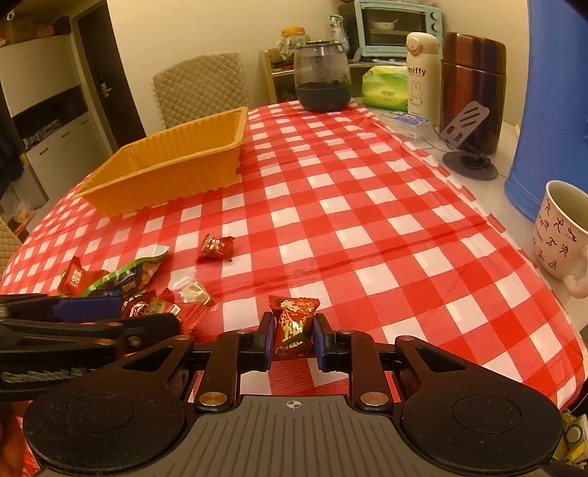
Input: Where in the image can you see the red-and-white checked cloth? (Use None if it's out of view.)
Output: <368, 220>
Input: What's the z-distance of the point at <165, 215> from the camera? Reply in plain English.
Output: Estimated at 33.3 centimetres.
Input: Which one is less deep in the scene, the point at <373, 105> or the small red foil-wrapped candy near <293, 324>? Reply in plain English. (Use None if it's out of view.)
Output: Pretty sure it's the small red foil-wrapped candy near <293, 324>.
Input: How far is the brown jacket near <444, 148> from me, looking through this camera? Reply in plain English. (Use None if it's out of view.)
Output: None
